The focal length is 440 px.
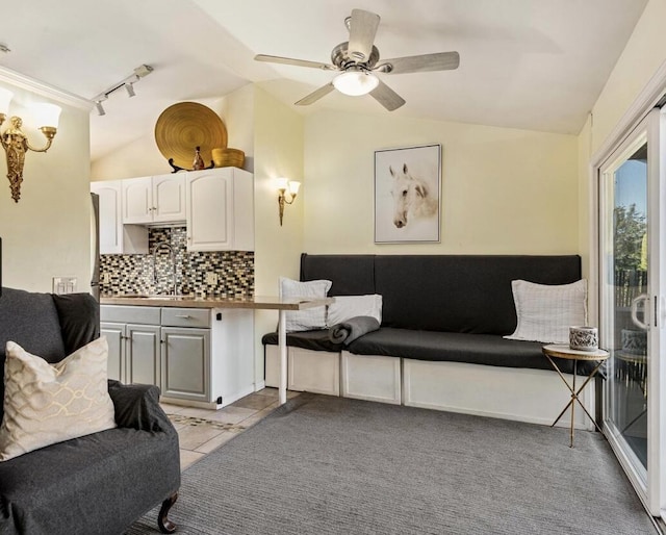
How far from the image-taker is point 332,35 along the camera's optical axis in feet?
9.27

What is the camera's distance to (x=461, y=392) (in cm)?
342

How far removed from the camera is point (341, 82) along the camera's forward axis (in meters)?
2.50

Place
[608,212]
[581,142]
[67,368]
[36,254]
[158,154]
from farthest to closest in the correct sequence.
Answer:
[158,154] → [581,142] → [608,212] → [36,254] → [67,368]

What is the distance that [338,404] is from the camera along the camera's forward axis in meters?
3.66

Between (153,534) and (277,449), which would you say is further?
(277,449)

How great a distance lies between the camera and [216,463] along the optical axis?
8.36ft

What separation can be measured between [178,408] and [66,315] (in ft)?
5.45

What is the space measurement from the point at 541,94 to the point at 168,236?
143 inches

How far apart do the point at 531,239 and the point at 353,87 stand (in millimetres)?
2371

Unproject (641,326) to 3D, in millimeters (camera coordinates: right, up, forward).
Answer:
(1661, -317, 2363)

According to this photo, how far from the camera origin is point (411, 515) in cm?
203

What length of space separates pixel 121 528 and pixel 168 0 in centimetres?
287

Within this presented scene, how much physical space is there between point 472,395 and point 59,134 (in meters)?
3.30

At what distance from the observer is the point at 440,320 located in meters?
4.18

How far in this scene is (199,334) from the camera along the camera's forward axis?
139 inches

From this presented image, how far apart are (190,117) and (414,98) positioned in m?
2.10

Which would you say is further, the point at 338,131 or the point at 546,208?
the point at 338,131

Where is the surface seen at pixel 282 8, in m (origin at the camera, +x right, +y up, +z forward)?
(-0.31, 1.56, 2.66)

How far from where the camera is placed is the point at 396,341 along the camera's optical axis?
362cm

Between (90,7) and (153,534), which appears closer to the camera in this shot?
(153,534)

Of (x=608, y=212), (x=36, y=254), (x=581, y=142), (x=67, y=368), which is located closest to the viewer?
(x=67, y=368)

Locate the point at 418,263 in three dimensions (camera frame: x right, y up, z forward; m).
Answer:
(0.84, 0.04, 4.30)
